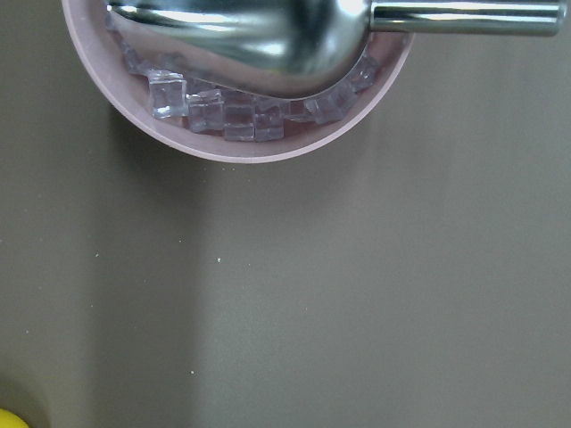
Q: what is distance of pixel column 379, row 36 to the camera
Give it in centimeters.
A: ~27.1 centimeters
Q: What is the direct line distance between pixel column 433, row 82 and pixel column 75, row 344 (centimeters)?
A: ~36.4 centimeters
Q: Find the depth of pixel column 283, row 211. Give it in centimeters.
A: ~33.8 centimeters
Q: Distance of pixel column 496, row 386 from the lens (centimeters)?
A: ~35.9 centimeters
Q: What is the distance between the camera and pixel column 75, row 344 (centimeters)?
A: ~34.2 centimeters
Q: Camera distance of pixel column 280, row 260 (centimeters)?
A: ~34.2 centimeters
